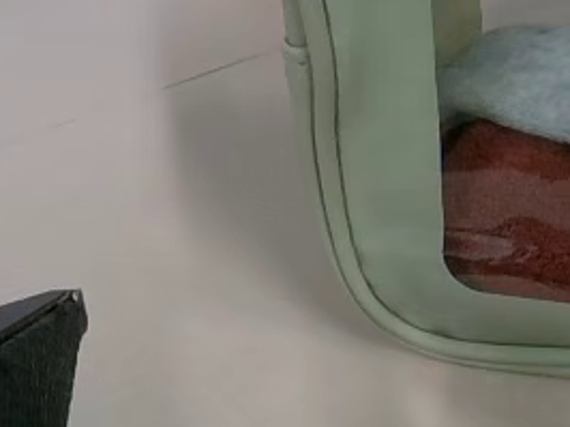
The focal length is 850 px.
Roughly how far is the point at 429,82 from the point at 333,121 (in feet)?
0.07

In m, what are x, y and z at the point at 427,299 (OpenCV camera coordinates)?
(0.032, 0.019, 0.185)

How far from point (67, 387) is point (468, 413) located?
0.10m

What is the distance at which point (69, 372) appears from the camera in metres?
0.10

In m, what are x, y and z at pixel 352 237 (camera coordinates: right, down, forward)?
(0.015, 0.005, 0.185)

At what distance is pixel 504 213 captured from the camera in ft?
0.65

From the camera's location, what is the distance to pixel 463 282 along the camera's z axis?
0.19 meters

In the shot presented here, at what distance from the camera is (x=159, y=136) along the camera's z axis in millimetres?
274

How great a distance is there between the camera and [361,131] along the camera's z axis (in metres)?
0.17

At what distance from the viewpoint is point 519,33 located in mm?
222

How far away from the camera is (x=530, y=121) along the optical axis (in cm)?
20.5

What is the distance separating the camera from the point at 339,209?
0.18m

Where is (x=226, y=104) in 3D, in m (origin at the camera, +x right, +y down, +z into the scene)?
(-0.019, -0.036, 0.283)

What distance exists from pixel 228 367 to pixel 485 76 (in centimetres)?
9.7

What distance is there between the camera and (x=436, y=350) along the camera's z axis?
0.595ft

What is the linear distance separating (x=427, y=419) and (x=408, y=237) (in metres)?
0.04
